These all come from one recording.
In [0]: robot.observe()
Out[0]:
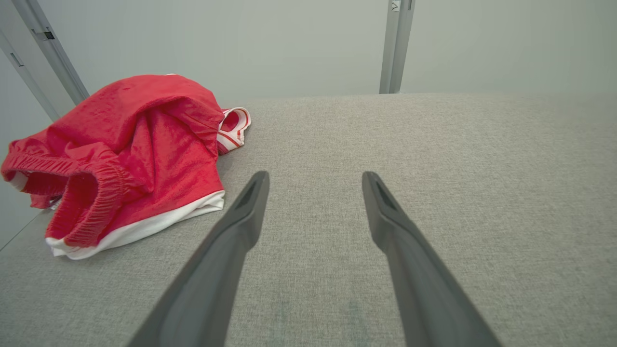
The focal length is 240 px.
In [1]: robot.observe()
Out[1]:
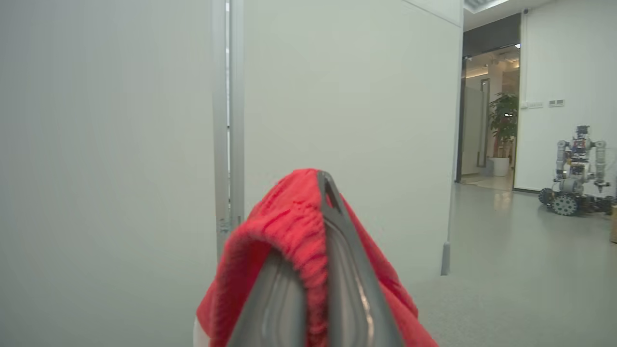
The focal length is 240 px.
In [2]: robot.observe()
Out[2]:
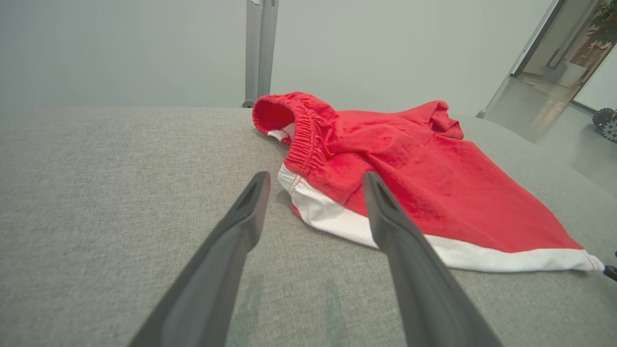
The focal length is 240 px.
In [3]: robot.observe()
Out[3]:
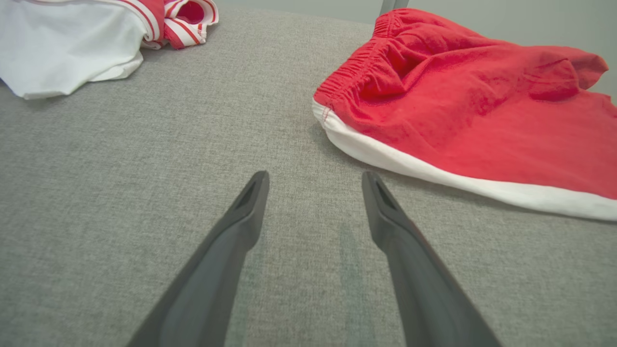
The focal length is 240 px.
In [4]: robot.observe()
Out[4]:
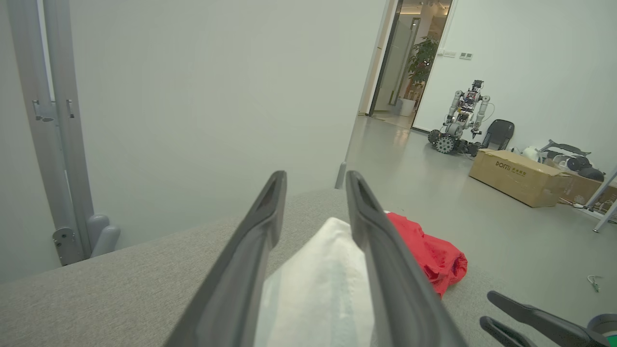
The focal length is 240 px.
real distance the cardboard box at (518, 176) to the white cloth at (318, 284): 2443 mm
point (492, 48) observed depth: 2804 mm
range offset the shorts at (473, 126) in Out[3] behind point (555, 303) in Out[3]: 66 mm
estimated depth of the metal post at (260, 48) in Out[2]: 588 mm
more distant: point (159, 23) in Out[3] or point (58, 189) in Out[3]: Point (159, 23) in Out[3]
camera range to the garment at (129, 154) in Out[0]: 216 mm
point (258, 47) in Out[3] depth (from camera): 242 mm
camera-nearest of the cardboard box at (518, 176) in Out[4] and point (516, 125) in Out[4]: The cardboard box at (518, 176) in Out[4]
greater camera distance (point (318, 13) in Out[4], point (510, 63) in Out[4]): Point (510, 63) in Out[4]
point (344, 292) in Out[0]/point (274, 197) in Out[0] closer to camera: Point (344, 292) in Out[0]
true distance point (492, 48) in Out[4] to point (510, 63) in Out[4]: 284 mm
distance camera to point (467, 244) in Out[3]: 131 mm
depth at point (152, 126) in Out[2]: 257 mm
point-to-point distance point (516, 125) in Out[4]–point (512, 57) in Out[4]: 813 mm
